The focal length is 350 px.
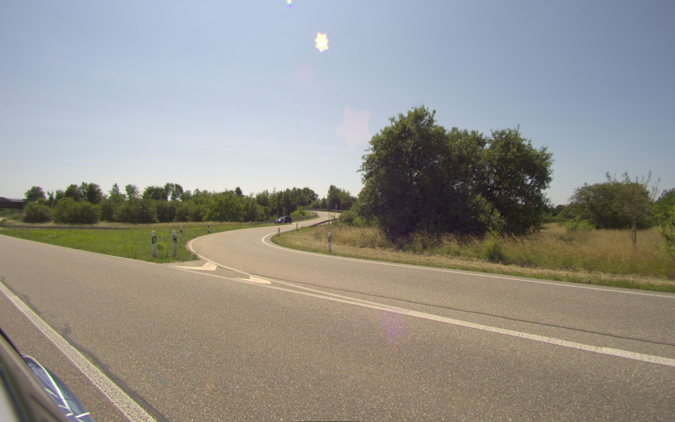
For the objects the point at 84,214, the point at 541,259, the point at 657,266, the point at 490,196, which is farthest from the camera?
the point at 84,214

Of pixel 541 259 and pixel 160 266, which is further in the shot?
pixel 541 259

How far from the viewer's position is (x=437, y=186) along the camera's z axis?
84.2 feet

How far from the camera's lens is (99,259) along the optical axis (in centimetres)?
1308

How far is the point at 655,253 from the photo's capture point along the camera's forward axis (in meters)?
13.0

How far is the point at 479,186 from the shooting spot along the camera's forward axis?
22.5 m

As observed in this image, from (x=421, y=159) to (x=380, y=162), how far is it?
3169 mm

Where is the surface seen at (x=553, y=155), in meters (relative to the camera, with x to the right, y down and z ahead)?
(13.92, -3.31, 22.02)

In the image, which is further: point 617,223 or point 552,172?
point 617,223

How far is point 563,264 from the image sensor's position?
490 inches

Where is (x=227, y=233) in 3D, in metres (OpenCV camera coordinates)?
(-11.48, 2.51, 38.49)

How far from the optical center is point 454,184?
73.9ft

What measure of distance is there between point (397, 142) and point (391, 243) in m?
6.42

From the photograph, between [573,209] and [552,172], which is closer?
[552,172]

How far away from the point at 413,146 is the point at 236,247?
12238 mm

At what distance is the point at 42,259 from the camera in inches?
515

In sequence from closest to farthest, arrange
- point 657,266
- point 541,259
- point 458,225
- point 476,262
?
point 657,266, point 541,259, point 476,262, point 458,225

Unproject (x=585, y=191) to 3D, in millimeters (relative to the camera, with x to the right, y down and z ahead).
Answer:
(28808, -2004, 39949)

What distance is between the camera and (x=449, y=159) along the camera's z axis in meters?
24.1

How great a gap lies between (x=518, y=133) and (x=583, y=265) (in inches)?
501

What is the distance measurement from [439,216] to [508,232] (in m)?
4.11

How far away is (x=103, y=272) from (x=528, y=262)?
46.7 ft

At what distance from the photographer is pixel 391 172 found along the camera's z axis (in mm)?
23481
